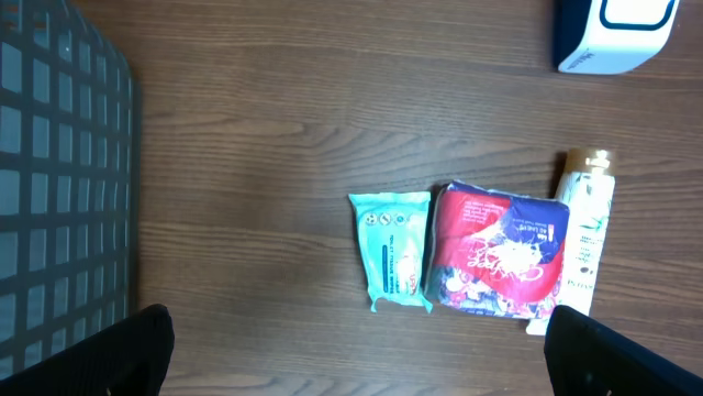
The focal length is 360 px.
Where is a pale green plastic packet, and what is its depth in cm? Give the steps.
Pixel: (391, 213)
Edges: (389, 192), (390, 300)
Span in the image = √((390 - 389)² + (300 - 192)²) = 108 px
Actual span ≈ 11.5 cm
Distance = focal length · actual span / span in the image = 360 · 11.5 / 108 = 38.3 cm
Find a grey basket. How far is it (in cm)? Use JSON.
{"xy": [69, 91], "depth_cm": 25.4}
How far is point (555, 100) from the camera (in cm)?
41.6
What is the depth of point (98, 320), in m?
0.292
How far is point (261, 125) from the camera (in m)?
0.400
